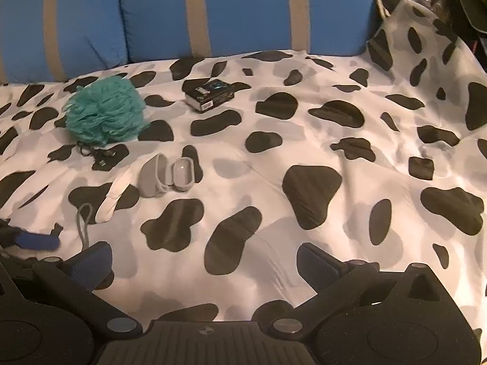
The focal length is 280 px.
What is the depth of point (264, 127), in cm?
39.4
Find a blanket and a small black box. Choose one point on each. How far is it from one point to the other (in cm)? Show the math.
Blanket: at (380, 155), depth ≈ 32.4 cm
Small black box: at (213, 94), depth ≈ 46.4 cm
Gap in the image plane ≈ 24.6 cm
Depth gap = 46.4 - 32.4 = 14.0 cm
Straight-line distance = √(gap in the image plane² + depth gap²) = √(24.6² + 14.0²) = 28.3 cm
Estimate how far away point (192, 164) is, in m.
0.363
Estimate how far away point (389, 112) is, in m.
0.379
